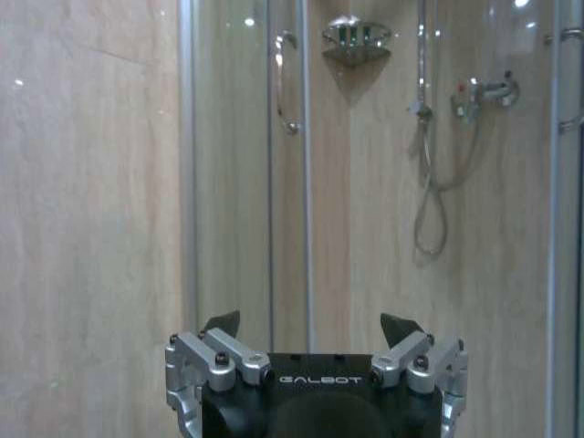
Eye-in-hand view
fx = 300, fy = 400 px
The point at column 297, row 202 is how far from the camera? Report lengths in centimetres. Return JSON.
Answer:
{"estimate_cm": 61}
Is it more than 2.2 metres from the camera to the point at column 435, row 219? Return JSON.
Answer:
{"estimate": false}
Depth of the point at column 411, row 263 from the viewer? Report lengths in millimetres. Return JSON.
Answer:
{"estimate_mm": 1224}
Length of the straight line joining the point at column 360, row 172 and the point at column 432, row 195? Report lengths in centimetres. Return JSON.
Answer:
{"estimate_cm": 33}
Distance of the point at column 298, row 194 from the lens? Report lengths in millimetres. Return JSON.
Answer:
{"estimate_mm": 604}
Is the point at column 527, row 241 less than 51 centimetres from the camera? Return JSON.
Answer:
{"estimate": false}
